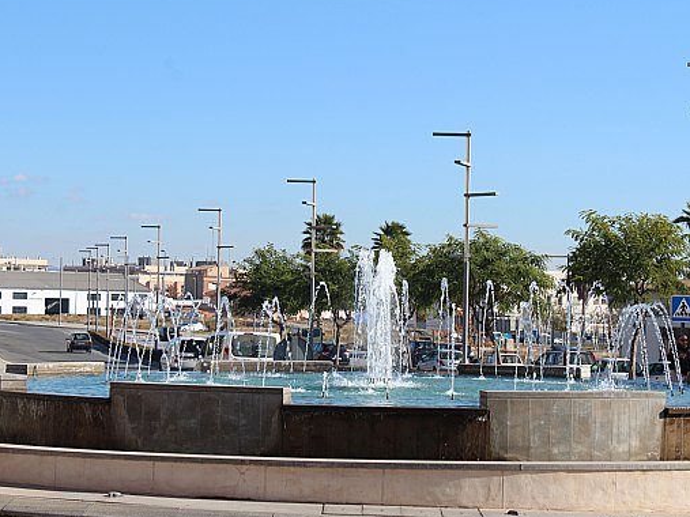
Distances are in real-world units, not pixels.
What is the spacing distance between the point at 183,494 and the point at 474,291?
165ft

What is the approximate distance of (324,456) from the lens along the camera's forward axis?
50.5ft

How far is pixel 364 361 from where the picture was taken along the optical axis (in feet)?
107

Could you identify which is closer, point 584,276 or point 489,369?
point 489,369

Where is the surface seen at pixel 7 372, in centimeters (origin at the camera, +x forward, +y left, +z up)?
(2074, 551, -186)

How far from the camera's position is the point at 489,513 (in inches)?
564

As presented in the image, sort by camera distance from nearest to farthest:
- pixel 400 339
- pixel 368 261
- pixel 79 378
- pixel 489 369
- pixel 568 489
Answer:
1. pixel 568 489
2. pixel 79 378
3. pixel 489 369
4. pixel 400 339
5. pixel 368 261

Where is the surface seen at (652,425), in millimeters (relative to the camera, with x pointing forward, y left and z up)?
(15403, -3762, -2039)

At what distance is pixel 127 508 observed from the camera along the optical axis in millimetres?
14413

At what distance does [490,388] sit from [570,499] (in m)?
10.2

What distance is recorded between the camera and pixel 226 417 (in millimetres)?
15637

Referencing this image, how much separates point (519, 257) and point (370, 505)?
51329 millimetres

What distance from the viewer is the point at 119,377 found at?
2506 cm

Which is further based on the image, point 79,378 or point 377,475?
point 79,378

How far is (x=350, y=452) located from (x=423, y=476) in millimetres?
1147

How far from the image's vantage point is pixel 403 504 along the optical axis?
1463 centimetres

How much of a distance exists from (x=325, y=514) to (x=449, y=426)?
76.5 inches

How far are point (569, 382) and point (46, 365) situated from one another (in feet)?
35.1

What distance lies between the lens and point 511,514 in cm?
1429

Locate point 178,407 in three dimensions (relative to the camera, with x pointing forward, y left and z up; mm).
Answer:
(15797, 2069, -1857)

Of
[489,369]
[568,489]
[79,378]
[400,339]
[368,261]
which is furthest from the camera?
[368,261]

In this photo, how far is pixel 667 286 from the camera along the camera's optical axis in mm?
41872

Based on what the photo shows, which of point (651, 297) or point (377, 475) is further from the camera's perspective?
point (651, 297)
